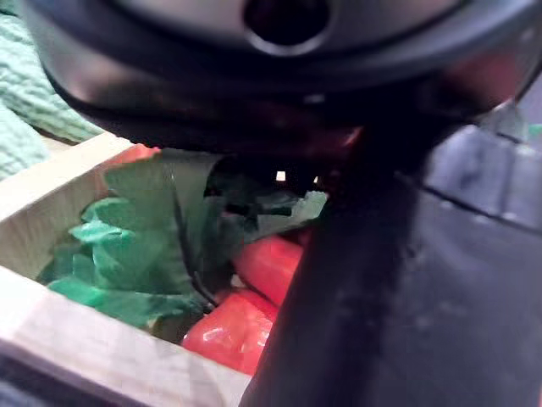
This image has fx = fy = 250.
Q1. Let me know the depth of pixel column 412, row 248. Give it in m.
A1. Along the camera's viewing axis, pixel column 412, row 248 is 0.044 metres out.

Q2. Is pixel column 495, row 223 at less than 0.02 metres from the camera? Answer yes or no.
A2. No.

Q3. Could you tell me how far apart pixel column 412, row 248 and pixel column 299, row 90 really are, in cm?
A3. In the real scene, pixel column 412, row 248 and pixel column 299, row 90 are separated by 3.4 centimetres, point to point.

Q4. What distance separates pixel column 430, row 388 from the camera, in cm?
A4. Pixel column 430, row 388 has a depth from the camera of 3.9 centimetres.

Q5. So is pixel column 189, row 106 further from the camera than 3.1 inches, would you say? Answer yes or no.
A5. No.

